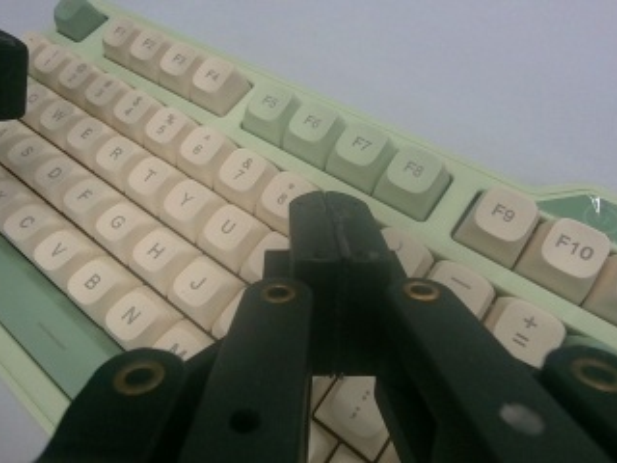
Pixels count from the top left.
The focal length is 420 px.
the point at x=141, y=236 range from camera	13.2cm
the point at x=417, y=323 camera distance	6.6cm
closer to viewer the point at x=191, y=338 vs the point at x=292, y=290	The point at x=292, y=290
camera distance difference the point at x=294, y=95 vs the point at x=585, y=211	2.3cm
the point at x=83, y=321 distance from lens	12.3cm
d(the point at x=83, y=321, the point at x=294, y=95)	10.0cm
